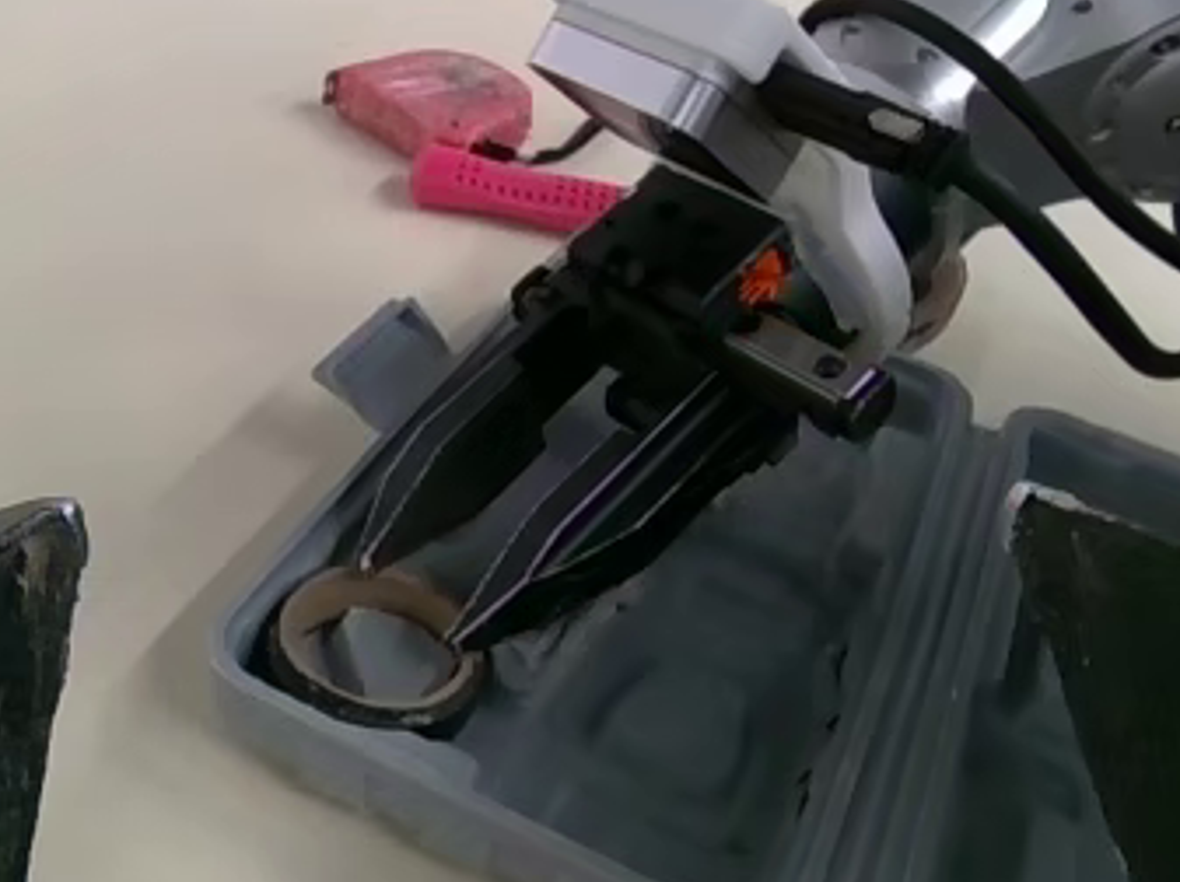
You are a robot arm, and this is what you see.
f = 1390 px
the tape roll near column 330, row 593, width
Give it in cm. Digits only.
4.1
